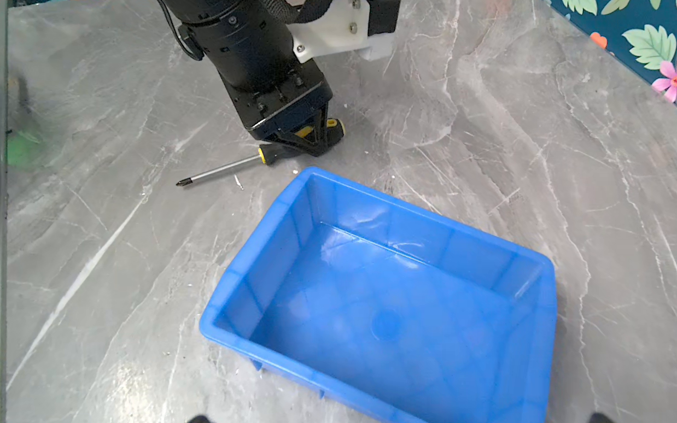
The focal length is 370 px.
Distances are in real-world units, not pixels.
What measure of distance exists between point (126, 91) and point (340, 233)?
293 mm

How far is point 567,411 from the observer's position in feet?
0.78

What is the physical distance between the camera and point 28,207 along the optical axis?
351mm

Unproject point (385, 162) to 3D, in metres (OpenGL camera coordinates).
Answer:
(0.051, 0.047, -0.375)

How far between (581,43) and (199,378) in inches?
24.31

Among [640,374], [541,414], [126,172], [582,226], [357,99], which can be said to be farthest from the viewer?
[357,99]

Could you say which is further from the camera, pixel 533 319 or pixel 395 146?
pixel 395 146

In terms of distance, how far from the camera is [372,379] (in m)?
0.25

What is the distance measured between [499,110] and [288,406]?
36.8 cm

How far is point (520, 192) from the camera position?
1.147 ft

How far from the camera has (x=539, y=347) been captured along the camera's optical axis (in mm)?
207

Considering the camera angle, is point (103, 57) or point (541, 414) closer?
point (541, 414)

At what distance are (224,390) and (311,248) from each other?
0.12 meters

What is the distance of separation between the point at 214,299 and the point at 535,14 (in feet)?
1.99

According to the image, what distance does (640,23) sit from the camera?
454 mm

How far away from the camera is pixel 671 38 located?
16.69 inches

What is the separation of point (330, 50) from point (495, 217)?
201 millimetres

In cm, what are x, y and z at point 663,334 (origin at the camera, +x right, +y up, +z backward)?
(26.6, -9.5, -26.5)

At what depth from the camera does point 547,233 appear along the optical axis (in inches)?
12.65

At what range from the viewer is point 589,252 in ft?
1.01

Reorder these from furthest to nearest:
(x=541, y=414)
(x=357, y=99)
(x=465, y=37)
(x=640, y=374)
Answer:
(x=465, y=37) → (x=357, y=99) → (x=640, y=374) → (x=541, y=414)

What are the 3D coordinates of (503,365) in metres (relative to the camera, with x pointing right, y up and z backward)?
(0.120, -0.104, -0.249)
